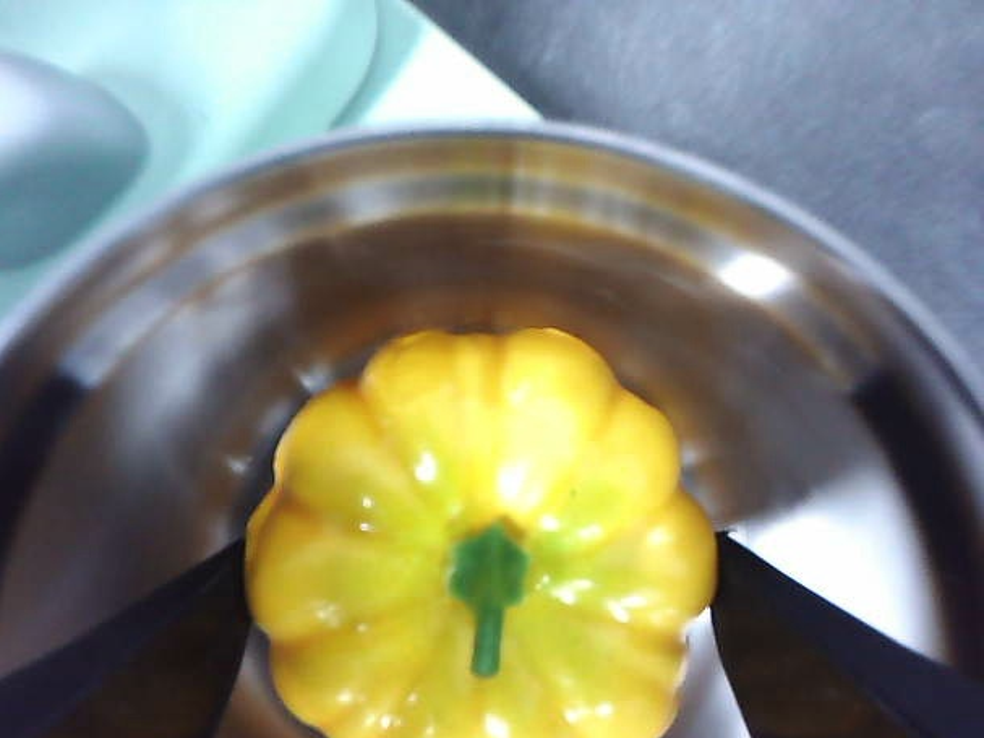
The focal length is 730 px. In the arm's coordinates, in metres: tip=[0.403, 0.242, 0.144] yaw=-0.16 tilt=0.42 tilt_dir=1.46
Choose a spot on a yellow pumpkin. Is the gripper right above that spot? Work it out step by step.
Yellow pumpkin: at (482, 537)
Going straight down, the gripper lands at: (484, 562)
Gap right in the image ≈ 0.000 m
Gap up in the image ≈ 0.008 m
Image right, in the arm's axes = (cos(yaw), sin(yaw)) = (cos(-0.16), sin(-0.16)) = (0.987, -0.159)
Image up, in the arm's axes = (-sin(yaw), cos(yaw)) = (0.159, 0.987)
Move = gap right × image right + gap up × image up = 0.000 × (0.987, -0.159) + 0.008 × (0.159, 0.987) = (0.001, 0.008) m
Target = tip + move = (0.403, 0.242) + (0.001, 0.008) = (0.404, 0.250) m
Length of the move = √(0.001² + 0.008²) = 0.008 m
Lined up (within 0.02 m)? 0.008 < 0.02, so yes
